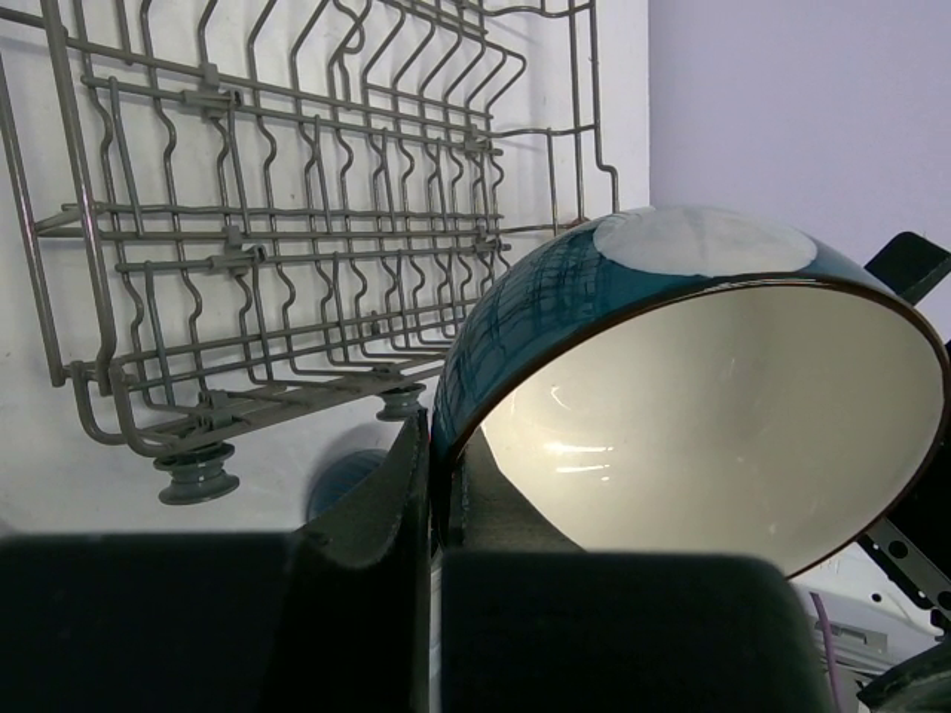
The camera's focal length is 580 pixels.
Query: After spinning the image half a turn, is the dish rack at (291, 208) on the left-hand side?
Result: no
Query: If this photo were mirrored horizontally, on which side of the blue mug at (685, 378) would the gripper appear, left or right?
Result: right
